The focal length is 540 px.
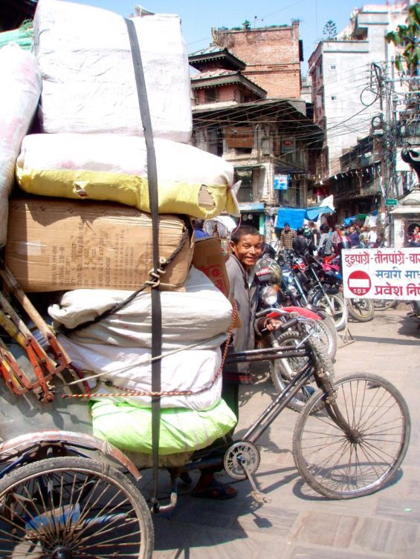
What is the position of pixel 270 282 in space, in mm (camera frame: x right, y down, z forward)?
(688, 34, 6184)

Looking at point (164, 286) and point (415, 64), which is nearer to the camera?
point (164, 286)

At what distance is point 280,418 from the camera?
4.75 m

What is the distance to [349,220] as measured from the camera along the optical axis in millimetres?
36281

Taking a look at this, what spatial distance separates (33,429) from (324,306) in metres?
6.69

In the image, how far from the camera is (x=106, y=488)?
244 cm

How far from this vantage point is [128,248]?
2346 mm

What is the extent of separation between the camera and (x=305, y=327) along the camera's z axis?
3.35 m

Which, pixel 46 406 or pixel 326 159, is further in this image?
pixel 326 159

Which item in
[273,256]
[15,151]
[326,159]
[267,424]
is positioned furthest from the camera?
[326,159]

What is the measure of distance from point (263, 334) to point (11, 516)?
1977 millimetres

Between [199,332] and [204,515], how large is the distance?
1305 mm

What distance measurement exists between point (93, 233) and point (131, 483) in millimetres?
1079

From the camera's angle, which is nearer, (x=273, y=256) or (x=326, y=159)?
(x=273, y=256)

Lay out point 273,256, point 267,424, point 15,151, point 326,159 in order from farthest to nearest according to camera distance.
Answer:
point 326,159 → point 273,256 → point 267,424 → point 15,151

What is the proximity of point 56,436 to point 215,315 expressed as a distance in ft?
2.79

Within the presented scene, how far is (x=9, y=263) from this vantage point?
2285 millimetres

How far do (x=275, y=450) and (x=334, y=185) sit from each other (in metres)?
46.4

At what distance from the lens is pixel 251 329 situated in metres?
3.66

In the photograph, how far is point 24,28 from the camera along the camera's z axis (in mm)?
3059

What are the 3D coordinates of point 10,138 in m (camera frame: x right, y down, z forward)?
(-0.80, -0.56, 2.15)

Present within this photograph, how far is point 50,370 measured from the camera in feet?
7.34

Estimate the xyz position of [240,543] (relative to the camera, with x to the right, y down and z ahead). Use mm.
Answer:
(160, 1390, 2840)
